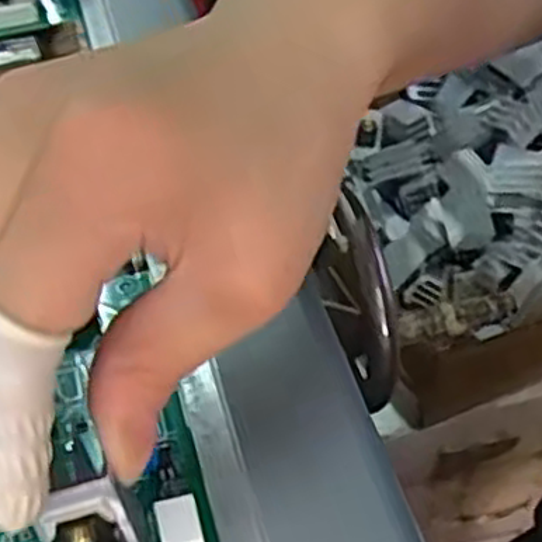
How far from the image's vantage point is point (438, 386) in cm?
51.1

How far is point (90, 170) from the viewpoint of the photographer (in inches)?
6.32

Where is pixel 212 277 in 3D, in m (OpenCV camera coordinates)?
(-0.012, 0.002, 0.184)

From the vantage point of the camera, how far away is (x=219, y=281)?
0.18m

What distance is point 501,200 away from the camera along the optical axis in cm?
58.8

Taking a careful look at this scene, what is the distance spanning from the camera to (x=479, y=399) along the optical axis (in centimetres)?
54.6

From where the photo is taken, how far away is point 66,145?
159mm

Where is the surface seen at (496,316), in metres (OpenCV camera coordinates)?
(0.107, 0.022, 0.433)

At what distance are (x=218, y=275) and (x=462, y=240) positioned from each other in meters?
0.42

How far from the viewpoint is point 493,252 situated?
574mm

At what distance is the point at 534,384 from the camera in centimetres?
56.1

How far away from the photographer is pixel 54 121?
0.16 m

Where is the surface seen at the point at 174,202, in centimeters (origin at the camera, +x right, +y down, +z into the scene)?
(-1.8, -1.2, 16.7)
